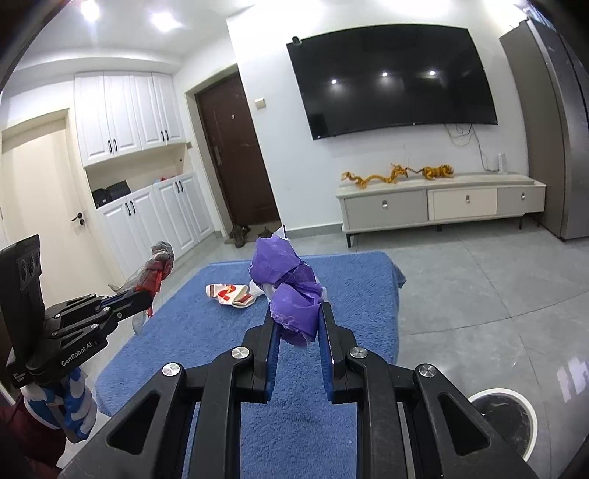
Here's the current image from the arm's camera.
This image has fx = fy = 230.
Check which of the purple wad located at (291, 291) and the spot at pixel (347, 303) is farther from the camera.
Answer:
The spot at pixel (347, 303) sits farther back.
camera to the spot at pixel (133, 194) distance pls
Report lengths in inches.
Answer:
Looks like 67.0 inches.
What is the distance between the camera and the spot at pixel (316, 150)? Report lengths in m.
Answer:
It's about 1.695 metres away.
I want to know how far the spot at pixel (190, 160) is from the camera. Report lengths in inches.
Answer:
Its depth is about 98.4 inches.
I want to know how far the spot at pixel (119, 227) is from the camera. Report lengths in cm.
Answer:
The depth is 155.3 centimetres.
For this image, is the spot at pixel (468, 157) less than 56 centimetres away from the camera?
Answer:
no
